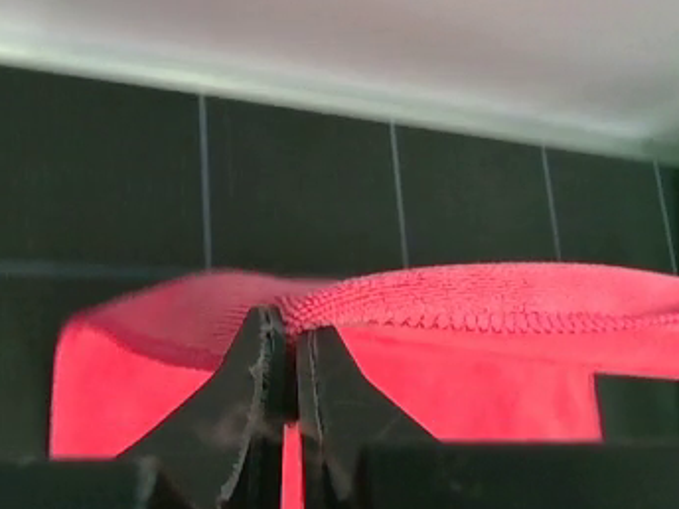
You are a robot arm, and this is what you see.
**What distance separates point (565, 204) from the camera? Roughly is fine. Say it as you would aloud.**
Forty-six centimetres

**Say which is nearer to the lens: point (168, 433) or point (666, 490).**
Point (666, 490)

**Next: point (478, 6) or point (310, 308), which is closer to the camera?**
Point (310, 308)

**How far off is point (423, 221) from whoever took this picture? Roughly is fine. Say it as you would aloud.**
Forty centimetres

